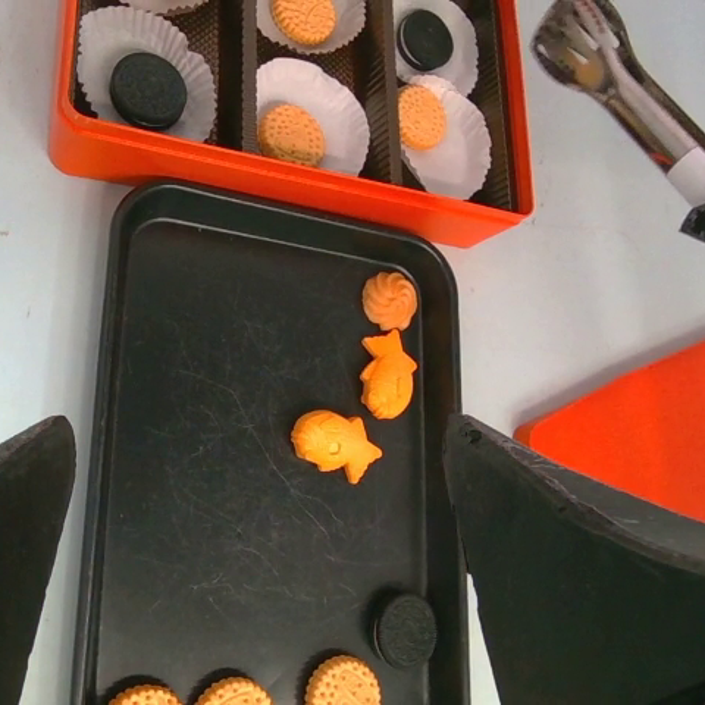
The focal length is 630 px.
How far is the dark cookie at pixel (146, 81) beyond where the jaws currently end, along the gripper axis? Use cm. 28.4 cm
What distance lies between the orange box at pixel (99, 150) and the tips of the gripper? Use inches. 9.4 in
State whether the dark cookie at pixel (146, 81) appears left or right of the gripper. left
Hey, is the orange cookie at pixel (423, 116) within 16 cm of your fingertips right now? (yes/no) no
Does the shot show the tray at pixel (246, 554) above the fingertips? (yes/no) no
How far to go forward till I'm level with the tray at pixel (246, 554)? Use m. 0.063 m
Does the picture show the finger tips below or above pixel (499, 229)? below
